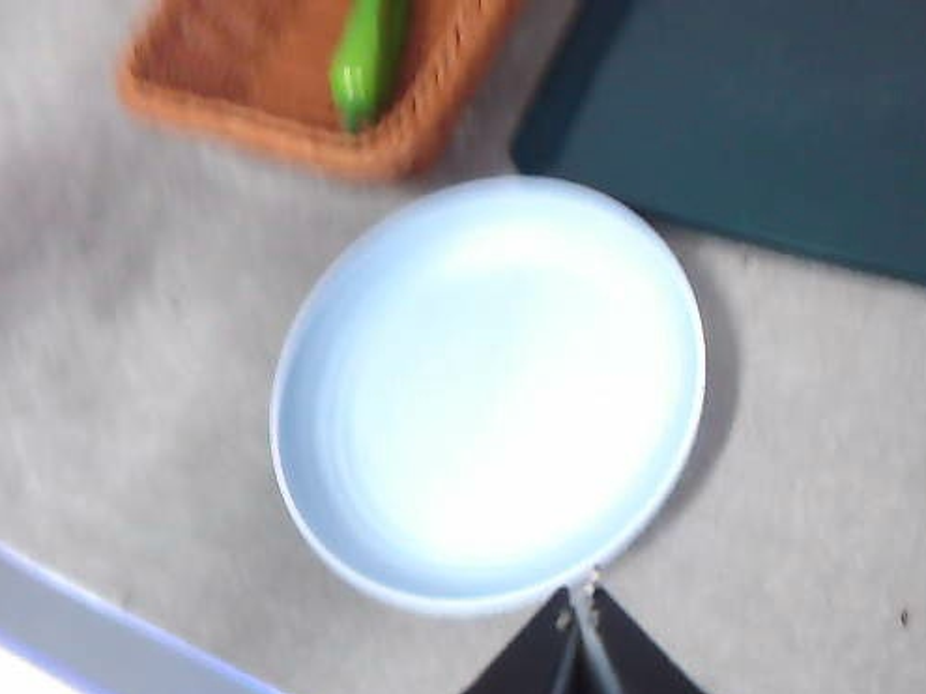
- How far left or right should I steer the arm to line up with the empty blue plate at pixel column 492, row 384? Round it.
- 4 centimetres to the left
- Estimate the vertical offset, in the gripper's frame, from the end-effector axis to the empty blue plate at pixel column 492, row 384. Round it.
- 4 centimetres down
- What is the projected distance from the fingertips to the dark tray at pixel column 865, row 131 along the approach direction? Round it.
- roughly 28 centimetres
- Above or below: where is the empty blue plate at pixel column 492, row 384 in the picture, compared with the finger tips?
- above
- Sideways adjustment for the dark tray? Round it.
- 13 centimetres to the right
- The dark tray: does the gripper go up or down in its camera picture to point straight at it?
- up
